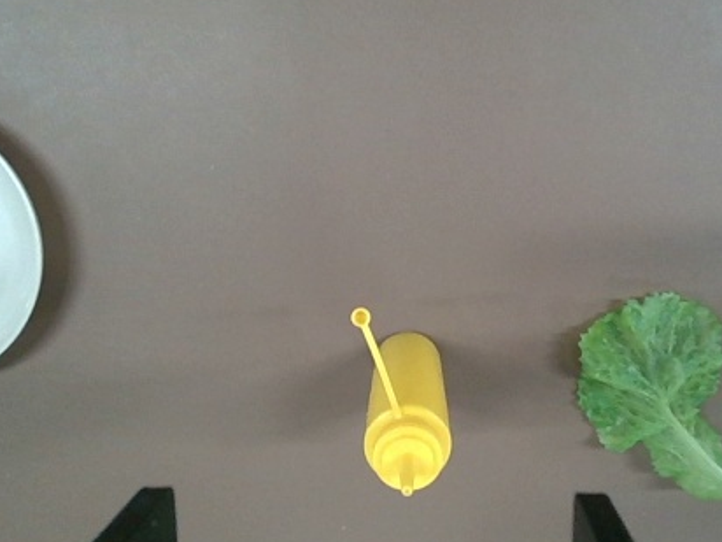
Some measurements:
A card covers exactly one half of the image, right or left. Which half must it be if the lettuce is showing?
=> left
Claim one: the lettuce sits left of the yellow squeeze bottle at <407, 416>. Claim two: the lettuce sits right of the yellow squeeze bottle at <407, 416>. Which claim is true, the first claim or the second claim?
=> the second claim
